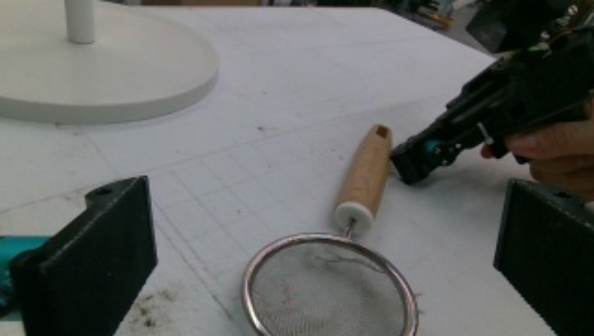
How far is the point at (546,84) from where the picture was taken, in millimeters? Approximately 227mm.
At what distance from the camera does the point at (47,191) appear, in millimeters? About 186mm from the camera.
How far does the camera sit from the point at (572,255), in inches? 2.8in.
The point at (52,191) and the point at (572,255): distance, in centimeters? Around 20.2cm.
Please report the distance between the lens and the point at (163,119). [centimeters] Somewhere near 26.3cm.
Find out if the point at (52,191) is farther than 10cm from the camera Yes
